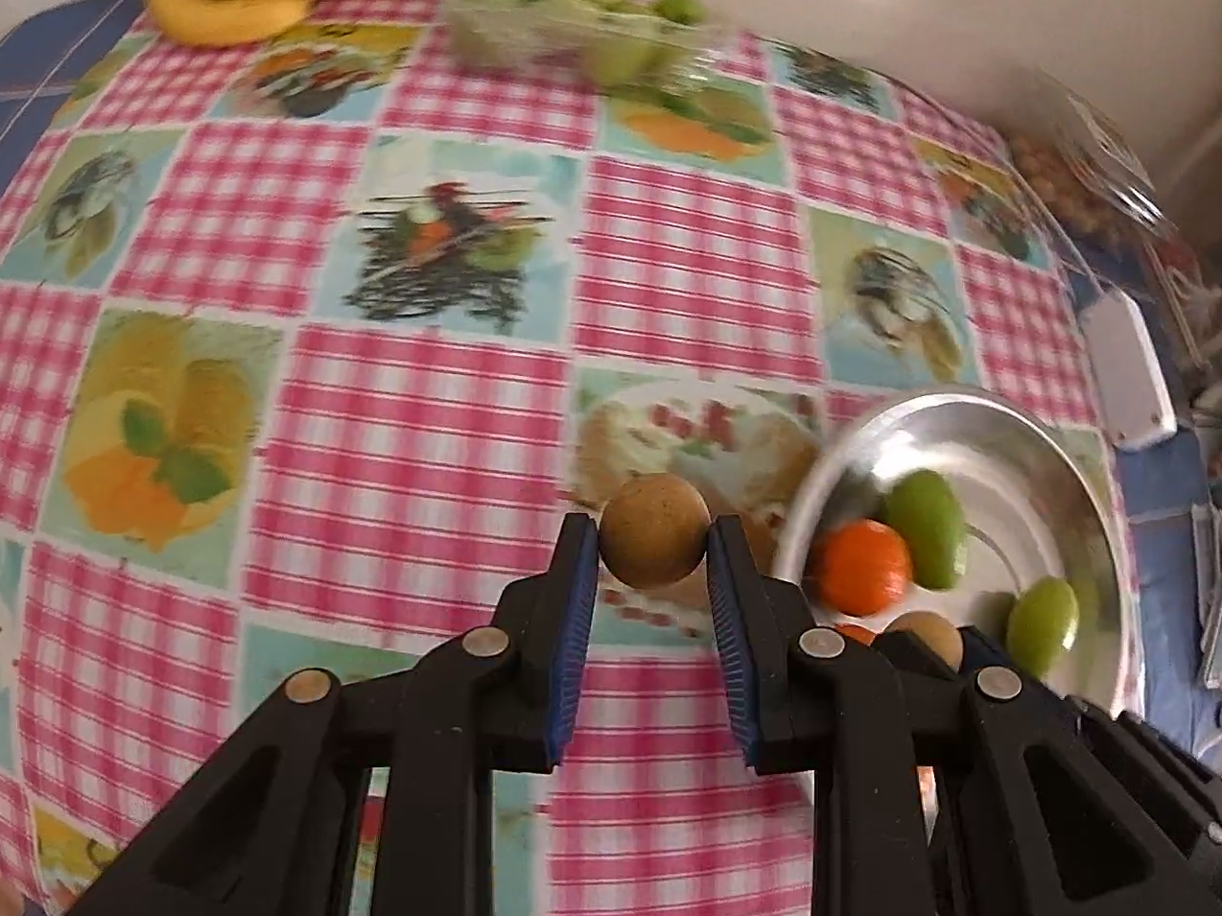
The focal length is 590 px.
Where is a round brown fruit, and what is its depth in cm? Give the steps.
Pixel: (653, 524)
Opposite edges: (655, 475), (655, 587)
Apparent span = 587 − 475 = 112 px
Actual span ≈ 2.5 cm
Depth = focal length × actual span / apparent span = 590 × 2.5 / 112 = 13.2 cm
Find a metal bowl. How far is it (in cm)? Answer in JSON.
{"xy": [1037, 520], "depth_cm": 27.7}
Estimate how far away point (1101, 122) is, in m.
0.41
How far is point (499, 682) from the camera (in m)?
0.08
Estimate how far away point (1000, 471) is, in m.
0.28
